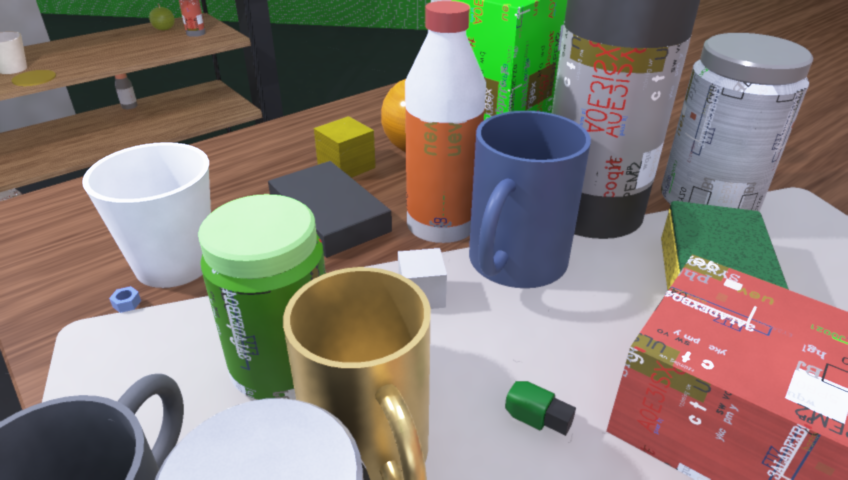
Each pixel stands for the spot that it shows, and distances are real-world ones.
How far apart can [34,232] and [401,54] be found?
2.476m

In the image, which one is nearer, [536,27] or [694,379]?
[694,379]

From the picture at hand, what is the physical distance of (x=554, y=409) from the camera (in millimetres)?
343

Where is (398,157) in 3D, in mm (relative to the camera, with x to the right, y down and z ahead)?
(-25, -81, 614)

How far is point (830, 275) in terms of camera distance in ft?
1.524

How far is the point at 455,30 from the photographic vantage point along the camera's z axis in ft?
1.361

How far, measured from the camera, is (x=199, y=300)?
0.438 m

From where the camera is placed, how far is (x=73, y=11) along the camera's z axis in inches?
129.09

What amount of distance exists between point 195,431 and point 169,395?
8.5cm

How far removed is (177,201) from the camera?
41.0cm

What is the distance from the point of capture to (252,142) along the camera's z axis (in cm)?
63.8

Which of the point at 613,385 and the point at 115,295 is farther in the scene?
the point at 115,295

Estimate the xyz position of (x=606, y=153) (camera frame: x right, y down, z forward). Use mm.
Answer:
(134, -63, 456)

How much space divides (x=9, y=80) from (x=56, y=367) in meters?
1.351

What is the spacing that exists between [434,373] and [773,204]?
1.171 ft

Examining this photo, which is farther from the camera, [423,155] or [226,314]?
[423,155]

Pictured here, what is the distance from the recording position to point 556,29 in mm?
525
